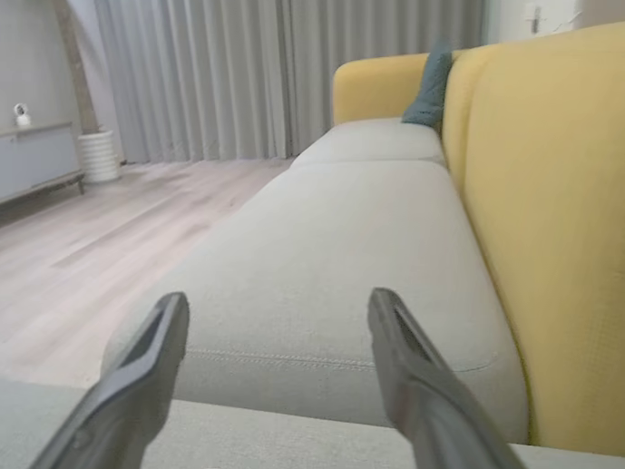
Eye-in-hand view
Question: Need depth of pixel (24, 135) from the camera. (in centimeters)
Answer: The depth is 252.1 cm.

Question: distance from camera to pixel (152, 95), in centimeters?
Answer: That's 382.0 cm.

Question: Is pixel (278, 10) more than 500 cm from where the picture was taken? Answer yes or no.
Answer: No.

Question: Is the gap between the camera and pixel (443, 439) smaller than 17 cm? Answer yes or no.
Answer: Yes.

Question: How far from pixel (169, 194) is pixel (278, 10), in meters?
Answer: Looks like 1.674 m.

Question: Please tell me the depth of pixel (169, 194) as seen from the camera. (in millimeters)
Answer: I'd say 2818 mm.

